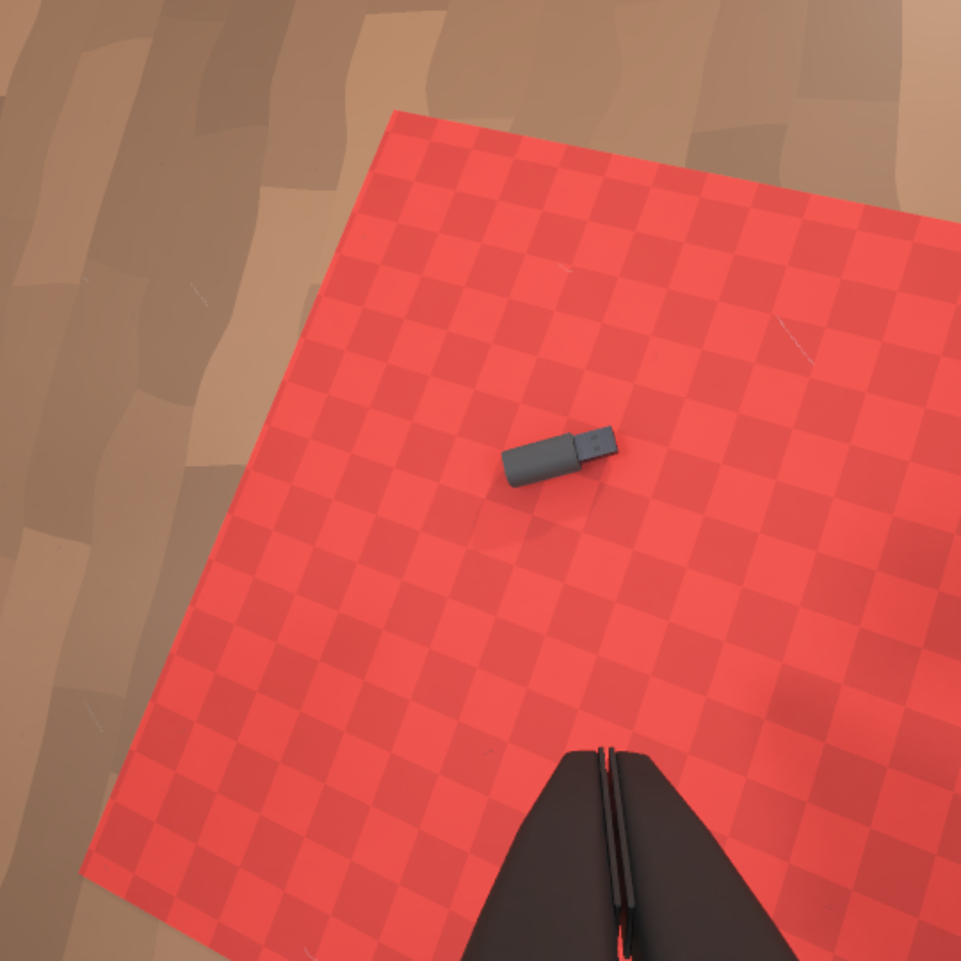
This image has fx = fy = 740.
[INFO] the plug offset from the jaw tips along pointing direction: 12.3 centimeters
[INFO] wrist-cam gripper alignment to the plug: left by 0.5 centimeters, then up by 1.1 centimeters
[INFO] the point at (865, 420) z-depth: 21.4 centimeters
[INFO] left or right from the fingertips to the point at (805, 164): right
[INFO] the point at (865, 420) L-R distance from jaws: right by 8.4 centimeters
